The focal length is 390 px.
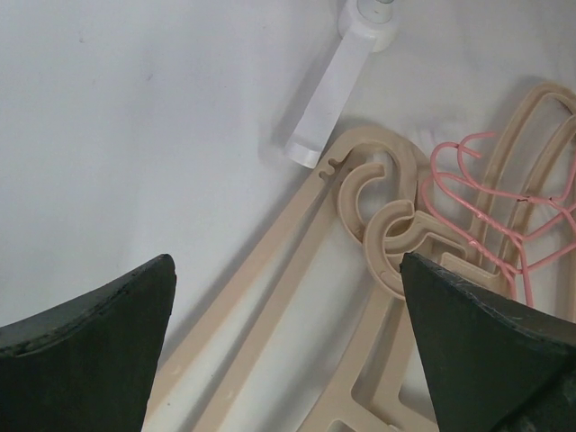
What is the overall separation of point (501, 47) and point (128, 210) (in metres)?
0.42

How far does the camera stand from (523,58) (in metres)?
0.42

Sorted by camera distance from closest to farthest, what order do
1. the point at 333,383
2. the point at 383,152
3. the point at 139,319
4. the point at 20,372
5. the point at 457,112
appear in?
the point at 20,372
the point at 139,319
the point at 333,383
the point at 383,152
the point at 457,112

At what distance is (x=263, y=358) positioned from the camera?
10.95 inches

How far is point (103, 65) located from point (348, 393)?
34.1cm

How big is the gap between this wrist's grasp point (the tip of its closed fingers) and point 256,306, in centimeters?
15.1

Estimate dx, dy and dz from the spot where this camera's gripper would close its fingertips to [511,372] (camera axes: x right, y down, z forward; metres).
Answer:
(0.044, 0.012, -0.075)

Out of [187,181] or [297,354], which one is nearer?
[297,354]

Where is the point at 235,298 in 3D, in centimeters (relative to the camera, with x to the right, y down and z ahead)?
(-3.9, 6.2, 29.0)

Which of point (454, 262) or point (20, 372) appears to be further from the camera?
point (454, 262)

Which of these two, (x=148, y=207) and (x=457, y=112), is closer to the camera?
(x=148, y=207)

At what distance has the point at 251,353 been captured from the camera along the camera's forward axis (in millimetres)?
277

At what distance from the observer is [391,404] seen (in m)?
0.27

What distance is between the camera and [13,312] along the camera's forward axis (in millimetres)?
268

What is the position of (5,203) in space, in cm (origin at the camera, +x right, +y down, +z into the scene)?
(-21.3, -0.9, 29.3)

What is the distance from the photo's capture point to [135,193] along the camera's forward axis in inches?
12.15

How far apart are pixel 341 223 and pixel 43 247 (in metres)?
0.23

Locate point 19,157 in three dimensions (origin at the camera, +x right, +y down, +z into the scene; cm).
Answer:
(-21.3, -4.6, 30.6)

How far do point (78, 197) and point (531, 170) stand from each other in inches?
15.78

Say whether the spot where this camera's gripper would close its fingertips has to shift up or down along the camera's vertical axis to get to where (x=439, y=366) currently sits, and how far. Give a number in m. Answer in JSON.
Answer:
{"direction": "down", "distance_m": 0.026}

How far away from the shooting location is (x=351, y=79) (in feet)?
1.17

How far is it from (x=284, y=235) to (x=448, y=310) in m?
0.21

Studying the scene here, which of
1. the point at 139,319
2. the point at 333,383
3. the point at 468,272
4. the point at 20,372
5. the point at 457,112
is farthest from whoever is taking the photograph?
the point at 457,112

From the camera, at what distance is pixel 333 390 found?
0.27 meters

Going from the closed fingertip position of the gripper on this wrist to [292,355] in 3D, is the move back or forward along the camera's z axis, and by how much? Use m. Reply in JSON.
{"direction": "forward", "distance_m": 0.132}

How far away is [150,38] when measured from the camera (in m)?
0.36

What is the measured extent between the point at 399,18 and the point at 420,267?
329 mm
